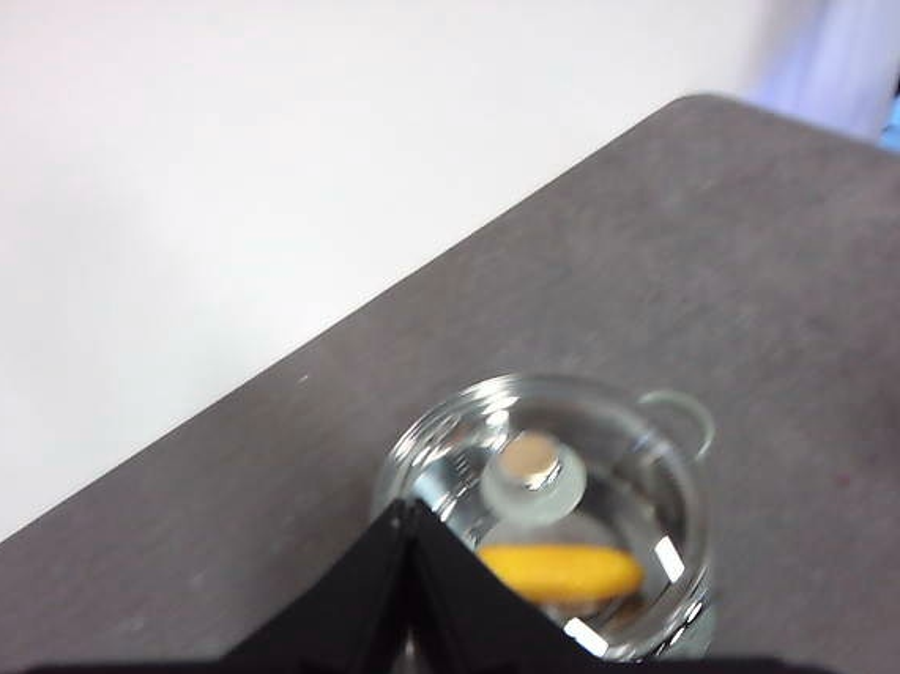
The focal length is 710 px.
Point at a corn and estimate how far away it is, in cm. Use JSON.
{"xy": [561, 572], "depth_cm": 53.9}
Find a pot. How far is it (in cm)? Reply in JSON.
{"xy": [692, 528], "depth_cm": 49.2}
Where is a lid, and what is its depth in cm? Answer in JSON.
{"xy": [554, 481], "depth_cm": 47.8}
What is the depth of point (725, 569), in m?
0.605
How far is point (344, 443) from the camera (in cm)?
78.0
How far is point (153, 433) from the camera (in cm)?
83.0
